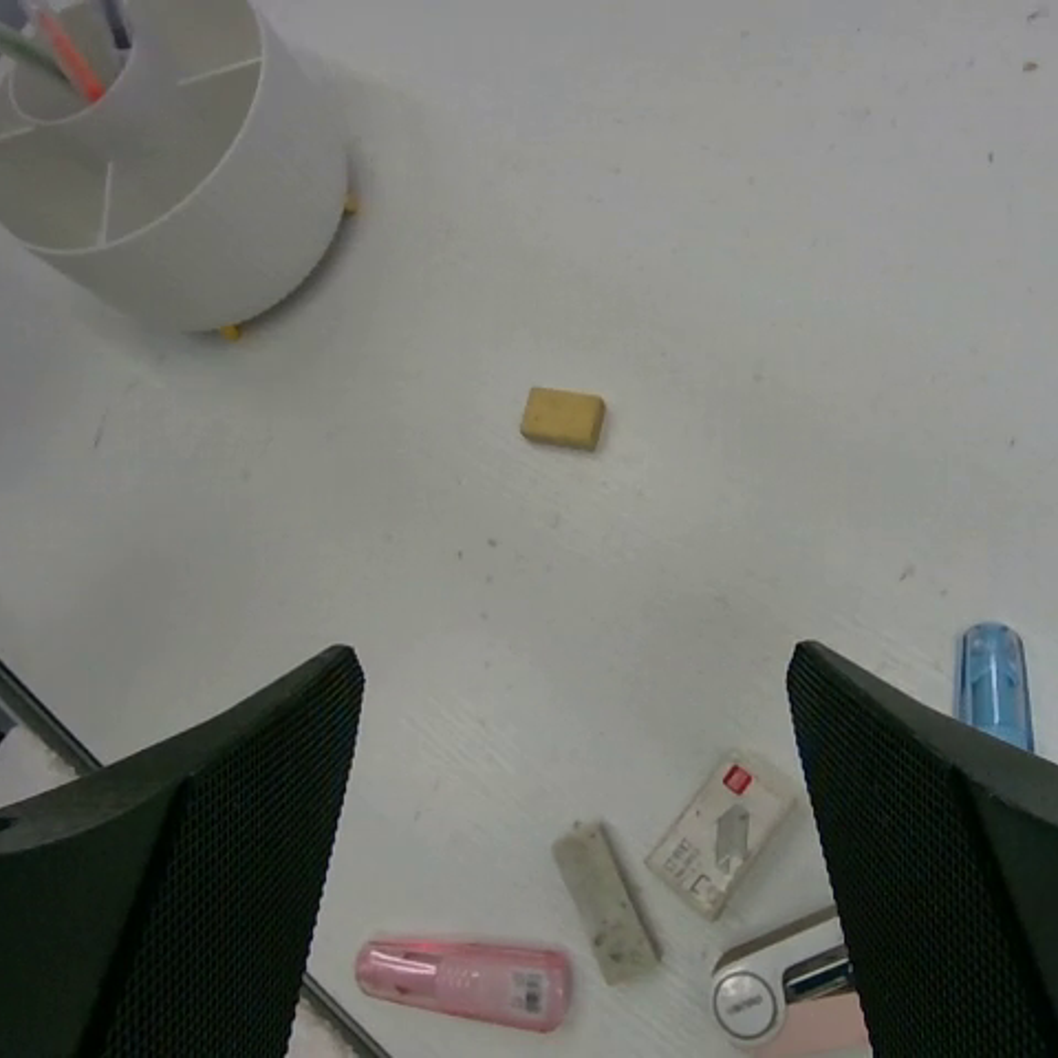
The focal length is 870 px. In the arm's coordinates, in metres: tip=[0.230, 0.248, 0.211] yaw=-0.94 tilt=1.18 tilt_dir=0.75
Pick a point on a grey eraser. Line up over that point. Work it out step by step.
Grey eraser: at (624, 953)
Spot straight below the gripper: (718, 731)
Offset right in the image: about -0.036 m
Offset up in the image: about -0.079 m
Image right, in the arm's axes = (cos(yaw), sin(yaw)) = (cos(-0.94), sin(-0.94)) = (0.590, -0.808)
Image up, in the arm's axes = (-sin(yaw), cos(yaw)) = (0.808, 0.590)
Move = offset right * image right + offset up * image up = -0.036 * (0.590, -0.808) + (-0.079) * (0.808, 0.590) = (-0.085, -0.018) m
Goal = tip + move = (0.230, 0.248) + (-0.085, -0.018) = (0.145, 0.230) m
Length of the move = sqrt((-0.085)^2 + (-0.018)^2) = 0.087 m
Lined up before moving (within 0.02 m)? 0.087 >= 0.02, so no
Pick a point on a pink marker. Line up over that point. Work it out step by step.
Pink marker: at (508, 986)
Spot straight below the gripper: (718, 731)
Offset right in the image: about -0.080 m
Offset up in the image: about -0.093 m
Image right, in the arm's axes = (cos(yaw), sin(yaw)) = (cos(-0.94), sin(-0.94)) = (0.590, -0.808)
Image up, in the arm's axes = (-sin(yaw), cos(yaw)) = (0.808, 0.590)
Move = offset right * image right + offset up * image up = -0.080 * (0.590, -0.808) + (-0.093) * (0.808, 0.590) = (-0.122, 0.010) m
Goal = tip + move = (0.230, 0.248) + (-0.122, 0.010) = (0.108, 0.258) m
Length of the move = sqrt((-0.122)^2 + 0.010^2) = 0.122 m
Lined up before moving (within 0.02 m)? 0.122 >= 0.02, so no
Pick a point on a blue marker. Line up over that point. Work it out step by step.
Blue marker: at (992, 693)
Spot straight below the gripper: (718, 731)
Offset right in the image: about 0.098 m
Offset up in the image: about 0.010 m
Image right, in the arm's axes = (cos(yaw), sin(yaw)) = (cos(-0.94), sin(-0.94)) = (0.590, -0.808)
Image up, in the arm's axes = (-sin(yaw), cos(yaw)) = (0.808, 0.590)
Move = offset right * image right + offset up * image up = 0.098 * (0.590, -0.808) + 0.010 * (0.808, 0.590) = (0.066, -0.073) m
Goal = tip + move = (0.230, 0.248) + (0.066, -0.073) = (0.296, 0.175) m
Length of the move = sqrt(0.066^2 + (-0.073)^2) = 0.098 m
Lined up before moving (within 0.02 m)? 0.098 >= 0.02, so no
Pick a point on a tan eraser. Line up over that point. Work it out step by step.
Tan eraser: at (560, 417)
Spot straight below the gripper: (718, 731)
Offset right in the image: about -0.060 m
Offset up in the image: about 0.131 m
Image right, in the arm's axes = (cos(yaw), sin(yaw)) = (cos(-0.94), sin(-0.94)) = (0.590, -0.808)
Image up, in the arm's axes = (-sin(yaw), cos(yaw)) = (0.808, 0.590)
Move = offset right * image right + offset up * image up = -0.060 * (0.590, -0.808) + 0.131 * (0.808, 0.590) = (0.070, 0.126) m
Goal = tip + move = (0.230, 0.248) + (0.070, 0.126) = (0.300, 0.374) m
Length of the move = sqrt(0.070^2 + 0.126^2) = 0.144 m
Lined up before moving (within 0.02 m)? 0.144 >= 0.02, so no
